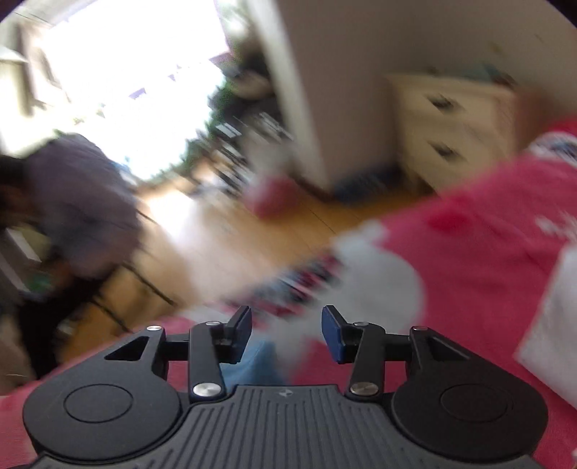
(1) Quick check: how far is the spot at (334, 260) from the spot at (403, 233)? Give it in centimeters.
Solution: Estimated: 7.0 centimeters.
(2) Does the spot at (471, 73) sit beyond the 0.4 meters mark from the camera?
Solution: yep
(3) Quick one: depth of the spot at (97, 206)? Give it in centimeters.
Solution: Depth: 60.1 centimeters.
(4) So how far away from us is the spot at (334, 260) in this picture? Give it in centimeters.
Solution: It's roughly 23.1 centimeters from the lens.
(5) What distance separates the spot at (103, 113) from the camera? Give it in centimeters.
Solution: About 192.3 centimeters from the camera.
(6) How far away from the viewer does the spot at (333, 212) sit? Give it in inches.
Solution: Depth: 46.7 inches.
